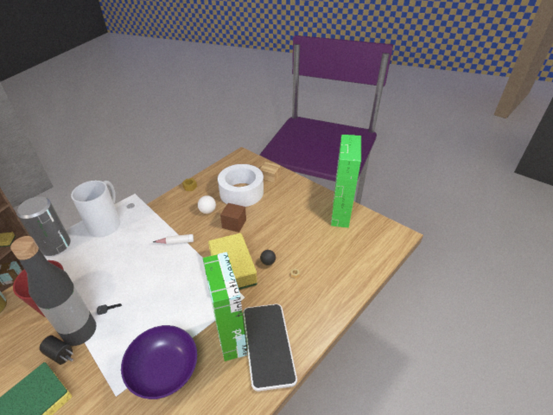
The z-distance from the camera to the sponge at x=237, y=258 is 728 mm.
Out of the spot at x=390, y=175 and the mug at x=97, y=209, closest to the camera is the mug at x=97, y=209.
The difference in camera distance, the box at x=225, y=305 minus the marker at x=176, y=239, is -284 mm.
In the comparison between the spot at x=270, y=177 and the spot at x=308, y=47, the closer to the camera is the spot at x=270, y=177.
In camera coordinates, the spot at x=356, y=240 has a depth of 821 mm.
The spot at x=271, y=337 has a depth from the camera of 642 mm.
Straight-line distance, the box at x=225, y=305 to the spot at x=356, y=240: 394 mm.
